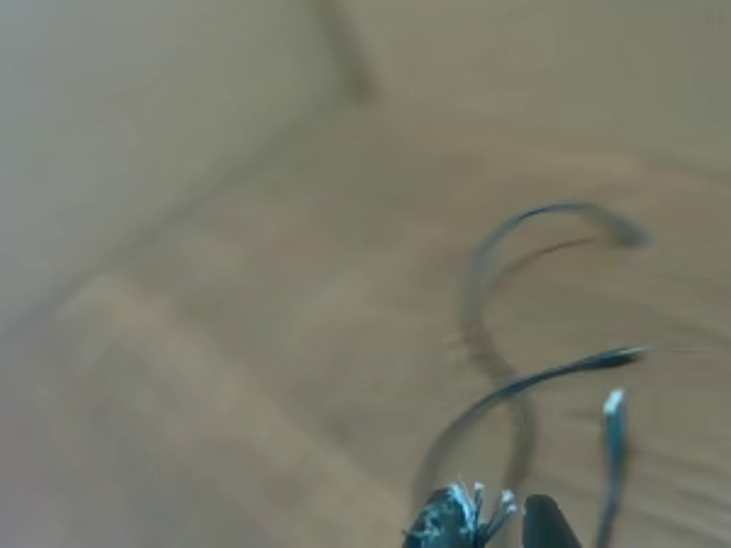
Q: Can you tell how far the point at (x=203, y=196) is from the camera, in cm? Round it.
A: About 103 cm.
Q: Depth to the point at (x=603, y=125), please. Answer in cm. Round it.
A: About 72 cm.
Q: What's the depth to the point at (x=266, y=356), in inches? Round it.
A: About 28 in.
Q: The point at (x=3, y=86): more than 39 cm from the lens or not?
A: Yes.
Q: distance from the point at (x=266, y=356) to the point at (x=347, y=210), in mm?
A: About 209 mm.
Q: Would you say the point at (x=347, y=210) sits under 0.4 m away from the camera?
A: No.
